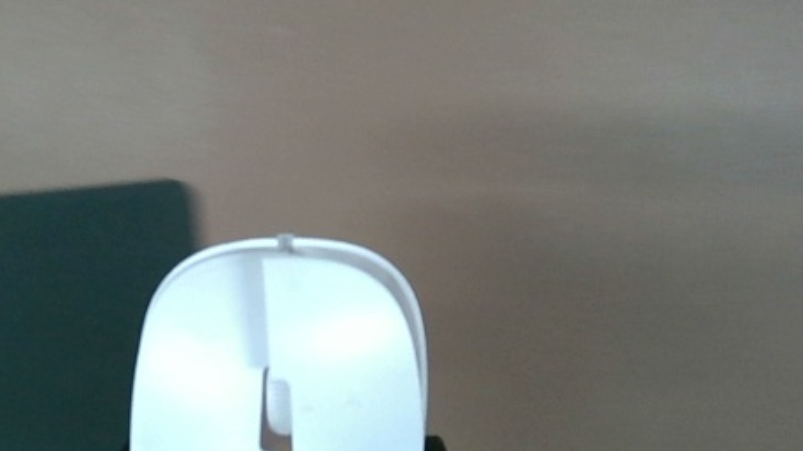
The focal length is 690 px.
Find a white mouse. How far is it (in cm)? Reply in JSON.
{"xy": [279, 391], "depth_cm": 12.5}
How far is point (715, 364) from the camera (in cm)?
30.3
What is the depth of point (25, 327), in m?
0.30
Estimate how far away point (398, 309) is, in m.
0.12
